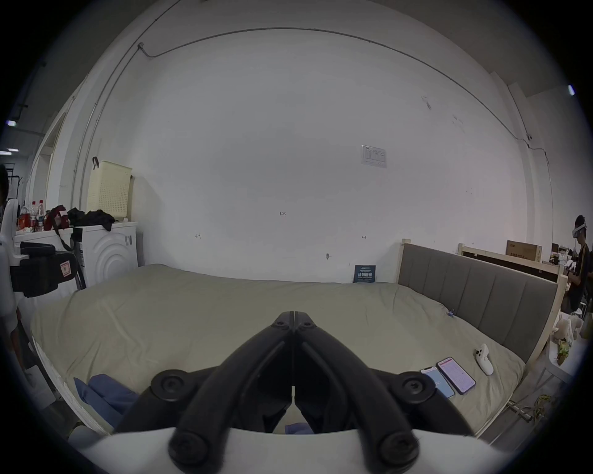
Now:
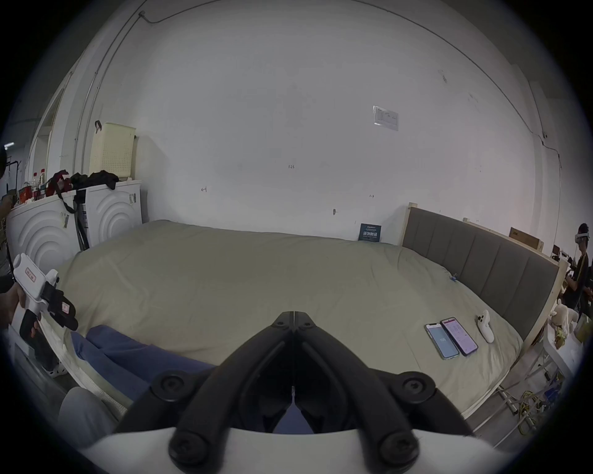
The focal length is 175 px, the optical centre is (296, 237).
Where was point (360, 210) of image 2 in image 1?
[353, 252]
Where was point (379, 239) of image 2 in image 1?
[374, 279]
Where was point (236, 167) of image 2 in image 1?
[229, 214]
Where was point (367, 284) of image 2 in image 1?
[360, 333]
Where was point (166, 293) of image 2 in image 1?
[162, 347]
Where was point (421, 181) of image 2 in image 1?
[413, 216]
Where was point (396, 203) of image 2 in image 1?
[389, 241]
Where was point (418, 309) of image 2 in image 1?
[413, 354]
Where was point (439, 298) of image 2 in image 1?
[435, 338]
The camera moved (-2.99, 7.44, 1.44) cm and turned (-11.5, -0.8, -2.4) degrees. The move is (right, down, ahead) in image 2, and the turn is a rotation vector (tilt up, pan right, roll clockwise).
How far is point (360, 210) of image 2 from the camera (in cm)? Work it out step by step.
Same point in image 1: (353, 252)
Lens distortion: small
With the camera's turn undone = (353, 252) rotated by (11.5, 0.8, 2.4) degrees = (356, 219)
Disparity in y = 219 - 210 = 9 px, too small to triangulate
Depth ~ 121.5 cm
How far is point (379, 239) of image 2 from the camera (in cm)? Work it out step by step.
Same point in image 1: (374, 279)
Lens distortion: too large to triangulate
Depth ~ 127.8 cm
